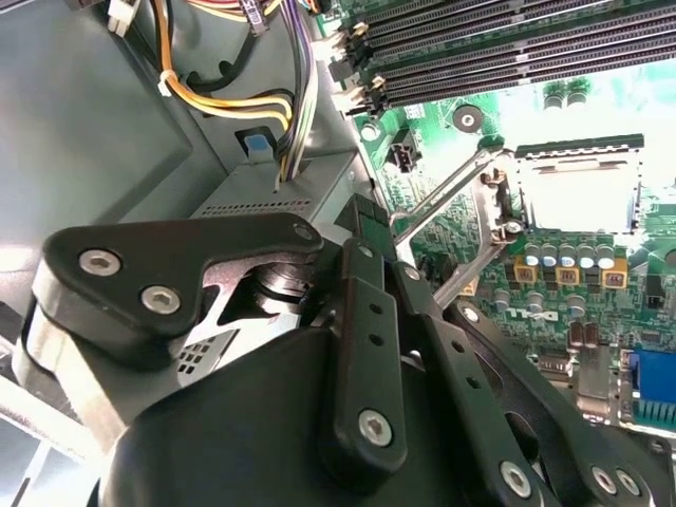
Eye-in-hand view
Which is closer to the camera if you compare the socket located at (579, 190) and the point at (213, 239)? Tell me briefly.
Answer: the point at (213, 239)
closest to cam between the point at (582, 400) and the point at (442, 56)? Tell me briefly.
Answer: The point at (442, 56) is the nearer one.
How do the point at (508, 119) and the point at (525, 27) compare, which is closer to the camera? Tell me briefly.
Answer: The nearer one is the point at (525, 27).
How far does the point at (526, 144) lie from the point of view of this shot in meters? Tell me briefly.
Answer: Looks like 0.164 metres.
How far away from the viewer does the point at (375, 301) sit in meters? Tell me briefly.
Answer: About 0.095 metres from the camera.
